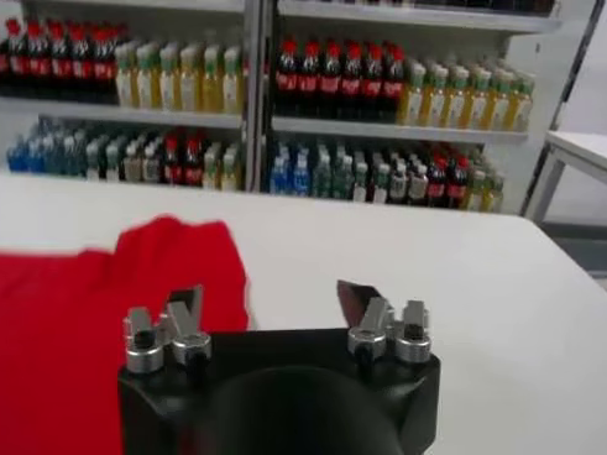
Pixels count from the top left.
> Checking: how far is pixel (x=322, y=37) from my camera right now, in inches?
Approximately 61.3 inches.
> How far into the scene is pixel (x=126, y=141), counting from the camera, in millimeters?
Pixel (x=126, y=141) sits about 1559 millimeters away.
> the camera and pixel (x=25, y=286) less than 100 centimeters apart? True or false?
True
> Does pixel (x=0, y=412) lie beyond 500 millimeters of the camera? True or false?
False
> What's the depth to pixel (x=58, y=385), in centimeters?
The camera is 31.3 centimeters from pixel (x=58, y=385).
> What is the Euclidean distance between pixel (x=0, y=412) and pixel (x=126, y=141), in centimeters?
About 143.3 centimeters.
